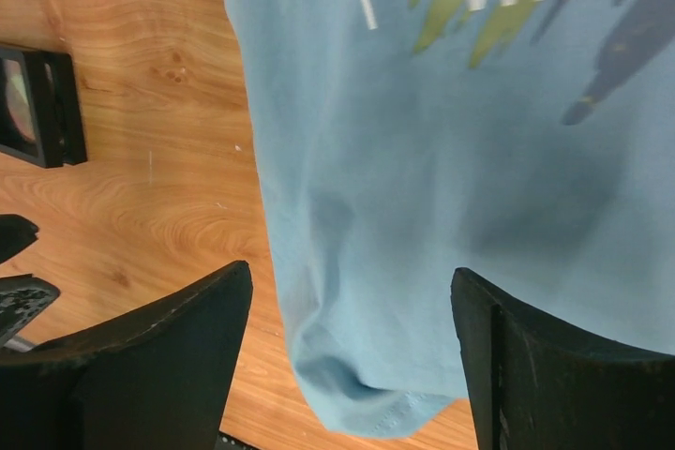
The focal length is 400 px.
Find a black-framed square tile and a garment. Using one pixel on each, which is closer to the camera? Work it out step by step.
Black-framed square tile: at (22, 77), depth ≈ 23.2 cm
Garment: at (519, 140), depth ≈ 11.6 cm
Compare the depths: 11.6 < 23.2
Closer: garment
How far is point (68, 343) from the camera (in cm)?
7.6
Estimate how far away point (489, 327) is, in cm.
9.9
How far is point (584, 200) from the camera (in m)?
0.120
